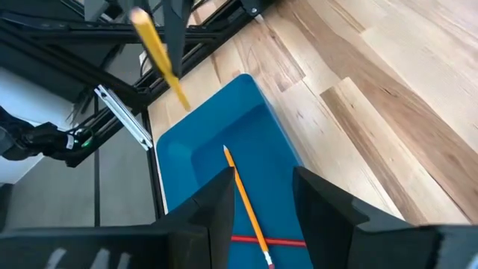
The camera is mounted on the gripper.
Laterally, the yellow pencil at (241, 189) lies away from the gripper tips by 1.3 centimetres to the left.
The yellow pencil at (241, 189) lies ahead of the gripper tips, along the gripper axis, by 20.2 centimetres.
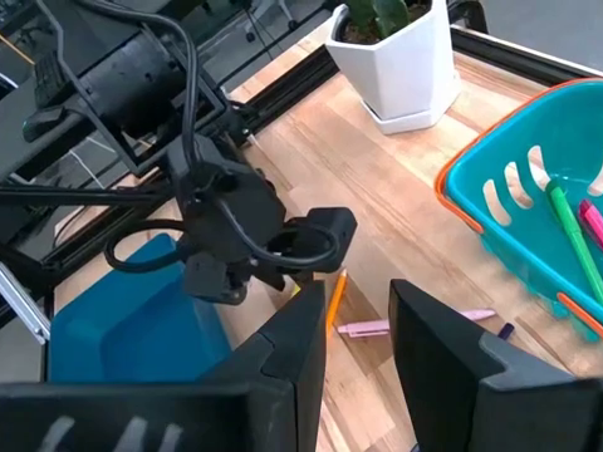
Laterally, the pink pen at (596, 225) lies away from the gripper tips by 22.4 centimetres to the right.
The white pot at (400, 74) lies ahead of the gripper tips, along the gripper axis, by 39.6 centimetres.
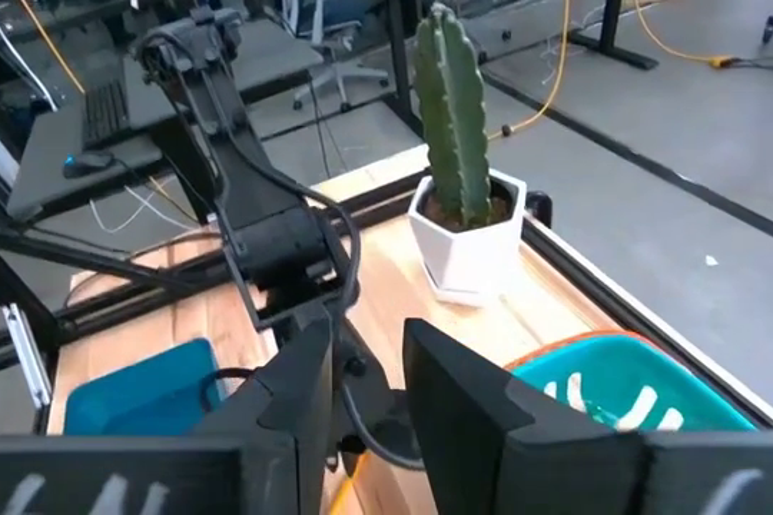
Laterally, the basket at (607, 374) lies away from the gripper tips by 26.7 centimetres to the right.
The basket at (607, 374) lies ahead of the gripper tips, along the gripper axis, by 29.2 centimetres.
